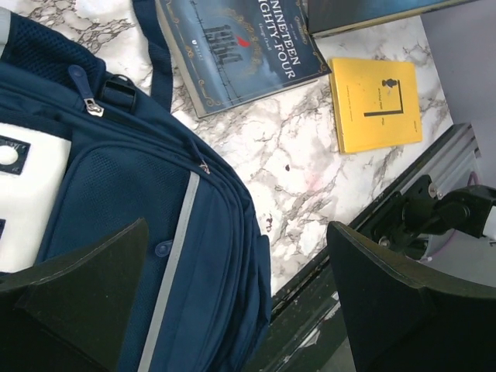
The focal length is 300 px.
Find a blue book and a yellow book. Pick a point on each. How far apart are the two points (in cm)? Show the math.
Blue book: pixel (240, 46), depth ≈ 37.5 cm
Yellow book: pixel (376, 101), depth ≈ 51.1 cm
Difference in the image plane ≈ 22.7 cm
Depth difference = 51.1 - 37.5 = 13.6 cm
Total distance = √(difference in the image plane² + depth difference²) = √(22.7² + 13.6²) = 26.5 cm
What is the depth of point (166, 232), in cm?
28.1
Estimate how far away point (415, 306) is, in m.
0.071
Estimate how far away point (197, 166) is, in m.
0.300
